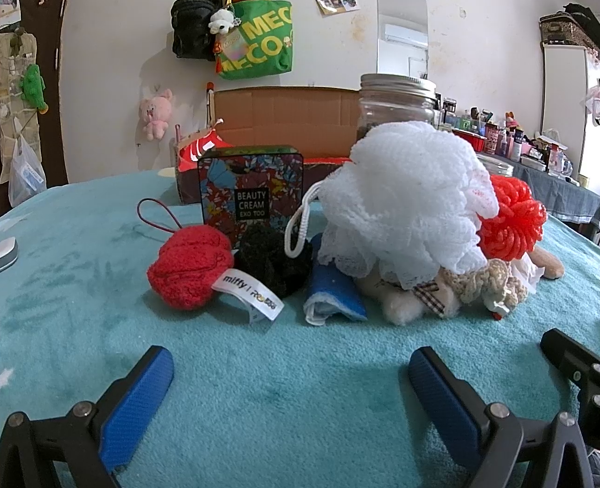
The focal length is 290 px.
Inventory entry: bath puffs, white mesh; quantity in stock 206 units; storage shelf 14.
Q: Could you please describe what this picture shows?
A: The picture shows a robotic gripper's jaws over a teal blanket, on which a white mesh puff, a red fuzzy ball, a decorated box, a glass jar and other small items are gathered in a room.
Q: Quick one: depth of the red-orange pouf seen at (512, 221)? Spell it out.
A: one hundred twenty-six millimetres
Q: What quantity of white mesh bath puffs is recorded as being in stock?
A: 206 units.
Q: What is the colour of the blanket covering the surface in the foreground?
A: Teal blue.
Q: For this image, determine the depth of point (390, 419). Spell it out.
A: eighty-four millimetres
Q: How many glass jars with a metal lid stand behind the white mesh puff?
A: There is one glass jar with a metal lid.
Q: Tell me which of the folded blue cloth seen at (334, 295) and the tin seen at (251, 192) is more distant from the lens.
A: the tin
